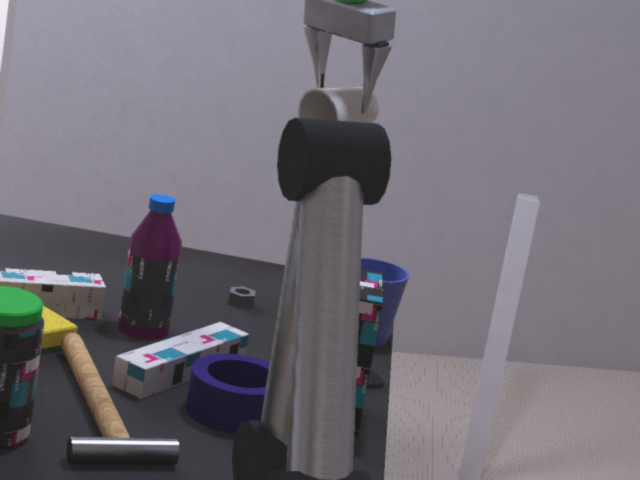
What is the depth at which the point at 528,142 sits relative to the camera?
187.53 inches

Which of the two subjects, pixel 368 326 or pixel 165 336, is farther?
pixel 165 336

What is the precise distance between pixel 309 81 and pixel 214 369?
8.608ft

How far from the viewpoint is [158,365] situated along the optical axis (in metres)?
2.016

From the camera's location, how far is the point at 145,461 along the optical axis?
1845mm

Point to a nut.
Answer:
[241,297]

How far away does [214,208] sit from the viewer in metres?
4.654

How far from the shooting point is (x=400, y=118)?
183.89 inches

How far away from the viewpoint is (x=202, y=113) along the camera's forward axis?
4.563 metres

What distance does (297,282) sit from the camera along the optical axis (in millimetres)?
1572

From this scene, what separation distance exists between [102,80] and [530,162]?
3.746ft

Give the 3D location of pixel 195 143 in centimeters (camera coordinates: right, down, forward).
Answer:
(-31.3, -24.2, 458.6)

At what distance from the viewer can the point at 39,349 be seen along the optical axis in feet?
5.993

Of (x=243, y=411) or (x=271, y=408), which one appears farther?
(x=243, y=411)

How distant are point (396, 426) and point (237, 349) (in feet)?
7.607

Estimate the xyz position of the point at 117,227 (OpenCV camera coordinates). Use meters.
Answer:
(-0.512, -0.032, 4.620)

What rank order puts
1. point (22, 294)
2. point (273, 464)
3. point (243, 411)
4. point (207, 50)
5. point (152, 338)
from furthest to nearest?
1. point (207, 50)
2. point (152, 338)
3. point (243, 411)
4. point (22, 294)
5. point (273, 464)

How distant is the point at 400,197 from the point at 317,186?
316.8 cm
